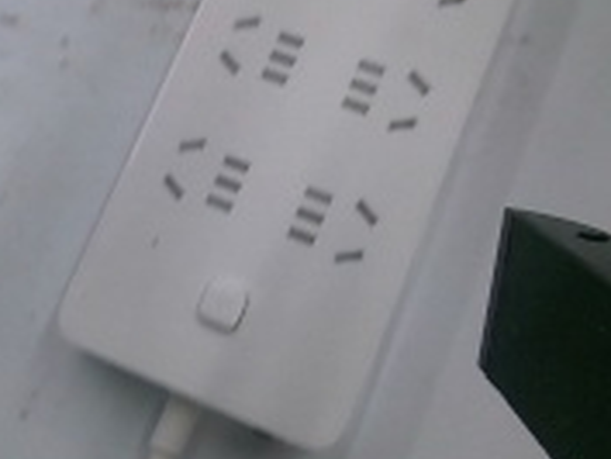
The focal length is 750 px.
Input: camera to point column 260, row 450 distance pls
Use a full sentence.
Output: Seen from the camera, point column 260, row 450 lies at a depth of 22.4 cm.
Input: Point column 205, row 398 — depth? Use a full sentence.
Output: Point column 205, row 398 appears at a camera distance of 19.8 cm.
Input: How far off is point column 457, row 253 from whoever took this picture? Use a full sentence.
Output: The distance between the lens and point column 457, row 253 is 24.3 cm.
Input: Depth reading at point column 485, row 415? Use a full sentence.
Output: Looking through the camera, point column 485, row 415 is about 23.2 cm away.
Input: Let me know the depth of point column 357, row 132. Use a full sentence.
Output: As far as I can tell, point column 357, row 132 is 22.1 cm from the camera.
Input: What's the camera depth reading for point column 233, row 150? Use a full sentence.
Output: Relative to the camera, point column 233, row 150 sits at a depth of 21.7 cm.
